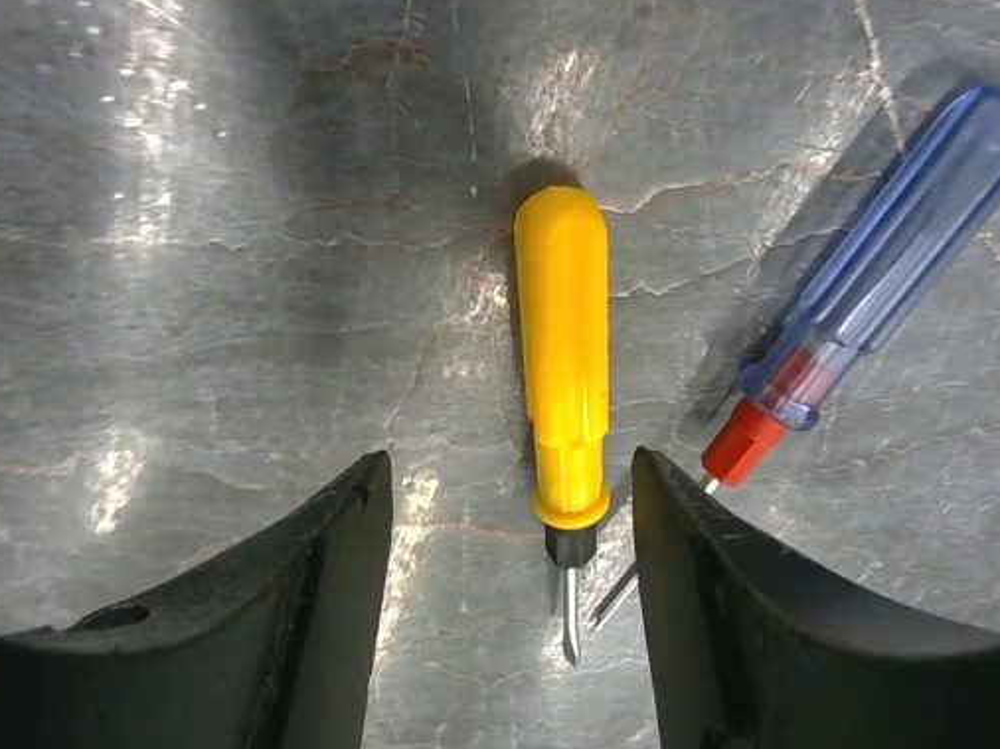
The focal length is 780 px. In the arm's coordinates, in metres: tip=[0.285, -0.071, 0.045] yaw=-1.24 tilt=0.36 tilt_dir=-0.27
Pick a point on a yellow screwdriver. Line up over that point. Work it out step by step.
Yellow screwdriver: at (560, 228)
Going straight down, the gripper lands at: (481, 379)
Offset right in the picture ≈ 0.013 m
Offset up in the picture ≈ 0.042 m
Picture right, in the arm's axes = (cos(yaw), sin(yaw)) = (cos(-1.24), sin(-1.24)) = (0.325, -0.946)
Picture up, in the arm's axes = (-sin(yaw), cos(yaw)) = (0.946, 0.325)
Move = offset right × picture right + offset up × picture up = 0.013 × (0.325, -0.946) + 0.042 × (0.946, 0.325) = (0.044, 0.001) m
New position = tip + move = (0.285, -0.071) + (0.044, 0.001) = (0.329, -0.070) m
Distance to move = √(0.044² + 0.001²) = 0.044 m
Lined up to begin with (within 0.02 m)? 0.044 ≥ 0.02, so no
